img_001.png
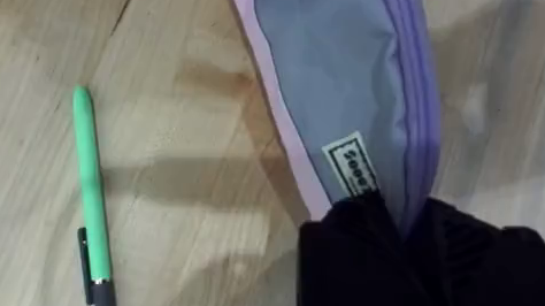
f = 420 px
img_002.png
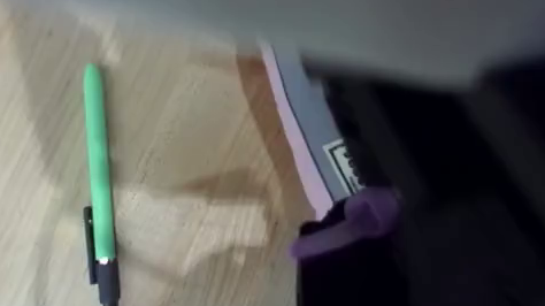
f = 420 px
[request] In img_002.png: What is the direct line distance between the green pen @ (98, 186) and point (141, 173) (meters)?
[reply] 0.025 metres
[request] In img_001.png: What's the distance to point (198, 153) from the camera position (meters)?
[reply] 0.259 metres
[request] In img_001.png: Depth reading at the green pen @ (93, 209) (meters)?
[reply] 0.243 metres
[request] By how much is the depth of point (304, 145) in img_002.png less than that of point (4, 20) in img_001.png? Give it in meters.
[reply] 0.060 metres
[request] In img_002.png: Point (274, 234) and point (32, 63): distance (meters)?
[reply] 0.174 metres
